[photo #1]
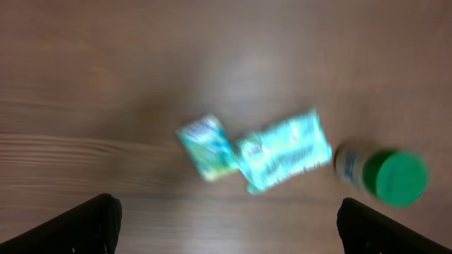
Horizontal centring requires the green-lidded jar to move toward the left.
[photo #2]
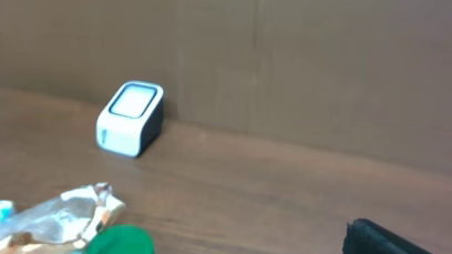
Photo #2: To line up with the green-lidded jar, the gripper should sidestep left.
